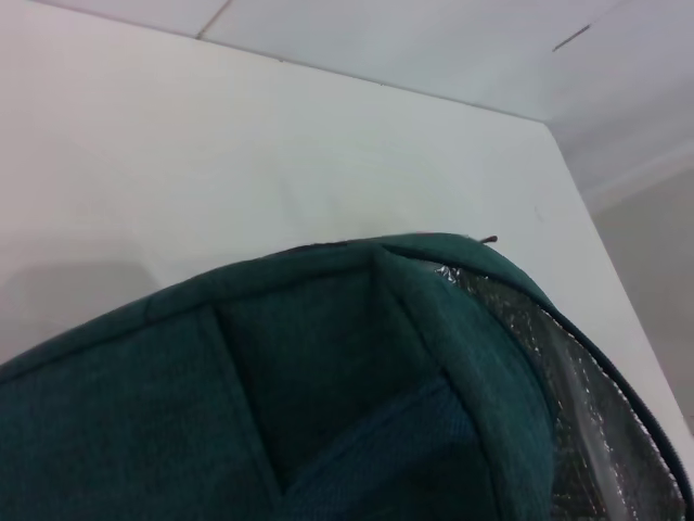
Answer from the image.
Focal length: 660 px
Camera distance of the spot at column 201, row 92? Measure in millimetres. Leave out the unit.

450

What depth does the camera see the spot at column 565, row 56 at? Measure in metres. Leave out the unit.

0.711

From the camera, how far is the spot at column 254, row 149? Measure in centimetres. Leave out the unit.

46.6

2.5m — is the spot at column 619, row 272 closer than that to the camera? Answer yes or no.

Yes

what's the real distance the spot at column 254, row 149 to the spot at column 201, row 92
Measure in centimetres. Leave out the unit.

5.1

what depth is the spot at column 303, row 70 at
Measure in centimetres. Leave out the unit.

54.4

